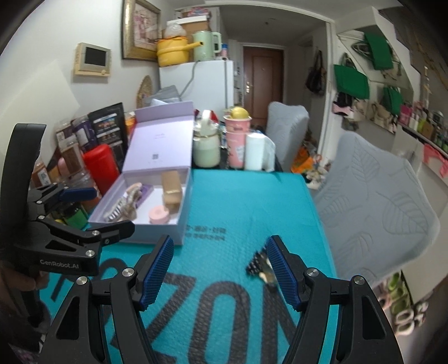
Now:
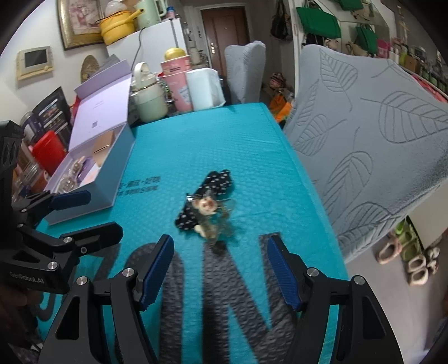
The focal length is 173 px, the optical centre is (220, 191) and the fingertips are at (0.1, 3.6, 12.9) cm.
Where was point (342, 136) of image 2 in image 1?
[356, 218]
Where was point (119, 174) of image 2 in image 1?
[185, 216]
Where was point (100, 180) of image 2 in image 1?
[178, 223]
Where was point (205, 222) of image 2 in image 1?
[267, 271]
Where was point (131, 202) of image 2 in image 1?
[200, 245]
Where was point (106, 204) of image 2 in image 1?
[177, 242]
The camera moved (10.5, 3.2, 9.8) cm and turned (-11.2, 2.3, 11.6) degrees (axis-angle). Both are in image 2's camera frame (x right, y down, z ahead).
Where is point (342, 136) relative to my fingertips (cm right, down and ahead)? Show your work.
Same point in image 1: (356, 218)
Lens distortion: too large to triangulate
Depth ≈ 23.5 cm
Right of the camera ≈ 21.2 cm
Down from the camera ≈ -9.5 cm
Offset = (right, down, depth) − fingertips = (21.2, -9.5, 23.5) − (0.1, 3.6, 12.9) = (21.1, -13.1, 10.6) cm
Is that point where the fingertips would close? no
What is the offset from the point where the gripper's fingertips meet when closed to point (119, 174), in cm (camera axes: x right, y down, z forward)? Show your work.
Same point in image 1: (185, 216)
Lens distortion: too large to triangulate
Depth ≈ 29.0 cm
Right of the camera ≈ -19.4 cm
Down from the camera ≈ -3.2 cm
Offset = (right, down, depth) − fingertips = (-19.4, -3.2, 29.0) − (0.1, 3.6, 12.9) = (-19.5, -6.8, 16.1) cm
Is that point where the fingertips would close? no
